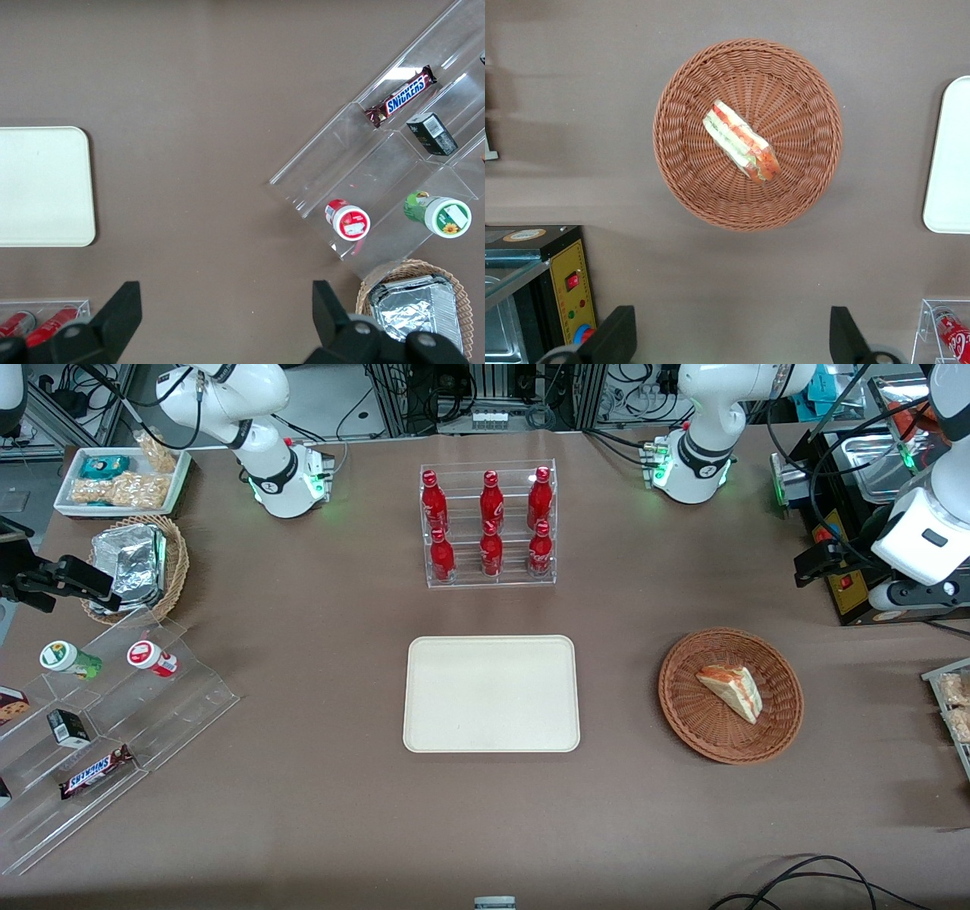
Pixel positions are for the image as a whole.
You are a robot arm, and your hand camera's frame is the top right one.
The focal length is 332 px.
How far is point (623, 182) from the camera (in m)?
0.59
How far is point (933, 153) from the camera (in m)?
0.57
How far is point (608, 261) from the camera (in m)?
0.64
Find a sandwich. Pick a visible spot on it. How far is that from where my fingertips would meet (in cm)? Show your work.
Where the fingertips would meet: at (735, 311), depth ~ 16.3 cm
Sandwich: at (741, 144), depth ~ 45.7 cm
Ahead = object depth - fingertip depth = 45.7 - 16.3 = 29.4 cm
Right of the fingertips ~ -1.3 cm
Down from the fingertips ~ -13.7 cm
Straight-line distance = sqrt(ahead**2 + right**2 + down**2) = sqrt(29.4**2 + (-1.3)**2 + (-13.7)**2) = 32.5 cm
